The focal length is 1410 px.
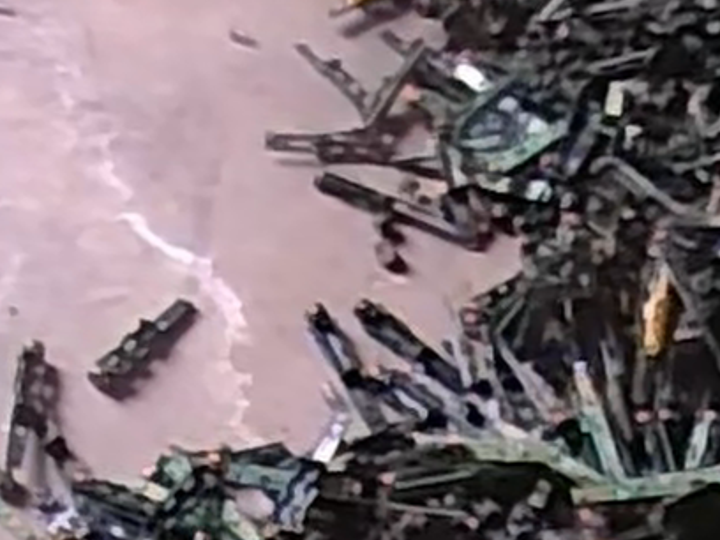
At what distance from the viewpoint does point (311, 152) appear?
3.708ft

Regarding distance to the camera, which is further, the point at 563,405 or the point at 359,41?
the point at 359,41

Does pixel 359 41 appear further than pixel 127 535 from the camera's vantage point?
Yes

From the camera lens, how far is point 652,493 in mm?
886

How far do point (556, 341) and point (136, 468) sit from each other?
0.301 metres

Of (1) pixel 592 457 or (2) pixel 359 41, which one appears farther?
(2) pixel 359 41

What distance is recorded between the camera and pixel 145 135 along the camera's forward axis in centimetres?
113.8

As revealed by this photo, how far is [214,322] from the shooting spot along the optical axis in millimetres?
1015

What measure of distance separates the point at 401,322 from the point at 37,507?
29.5 centimetres

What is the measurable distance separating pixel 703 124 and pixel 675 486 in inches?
11.77

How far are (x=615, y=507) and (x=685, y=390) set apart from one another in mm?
96

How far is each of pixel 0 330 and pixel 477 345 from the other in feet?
1.094

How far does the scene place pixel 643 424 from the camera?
934mm

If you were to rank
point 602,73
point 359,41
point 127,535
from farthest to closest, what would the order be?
point 359,41
point 602,73
point 127,535

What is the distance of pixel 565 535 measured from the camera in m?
0.901

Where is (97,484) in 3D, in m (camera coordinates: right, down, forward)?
(-0.167, 0.137, 0.887)

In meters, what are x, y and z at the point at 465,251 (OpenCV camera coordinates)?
(0.076, -0.013, 1.083)

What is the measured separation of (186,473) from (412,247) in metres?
0.287

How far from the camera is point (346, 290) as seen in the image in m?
1.043

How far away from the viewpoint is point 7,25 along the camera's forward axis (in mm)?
1188

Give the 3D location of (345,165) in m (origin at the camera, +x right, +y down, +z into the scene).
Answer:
(-0.013, -0.082, 1.131)

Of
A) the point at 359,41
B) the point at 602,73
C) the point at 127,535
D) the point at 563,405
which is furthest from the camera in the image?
the point at 359,41

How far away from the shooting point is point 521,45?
3.798ft
